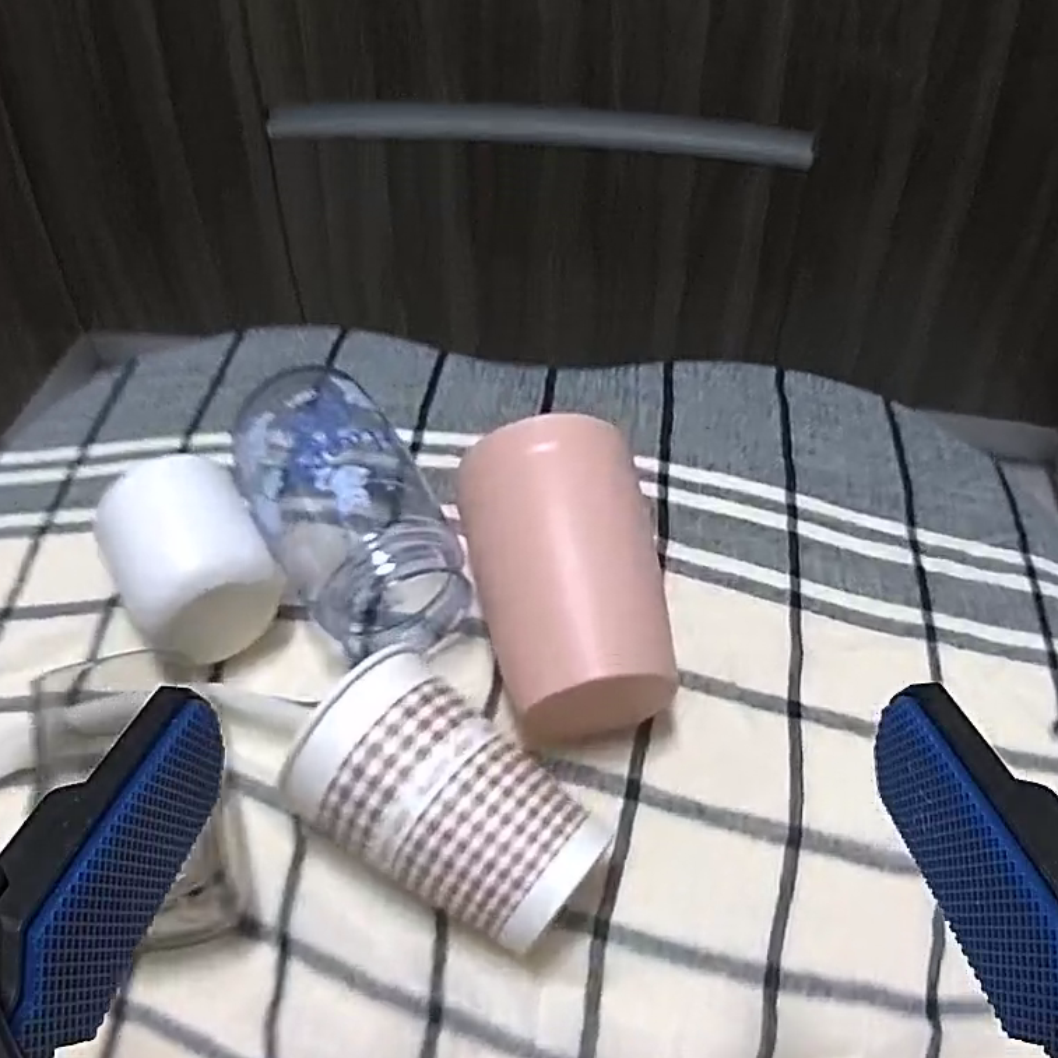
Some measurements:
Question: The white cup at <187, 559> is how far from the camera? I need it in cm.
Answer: 30.5

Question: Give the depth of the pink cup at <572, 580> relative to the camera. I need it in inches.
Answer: 11.7

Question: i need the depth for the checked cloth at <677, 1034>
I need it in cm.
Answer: 23.6

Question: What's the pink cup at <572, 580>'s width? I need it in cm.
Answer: 6.8

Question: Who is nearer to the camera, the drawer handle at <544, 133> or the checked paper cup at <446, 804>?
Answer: checked paper cup

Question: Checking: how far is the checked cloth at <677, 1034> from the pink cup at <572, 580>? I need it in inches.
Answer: 6.4

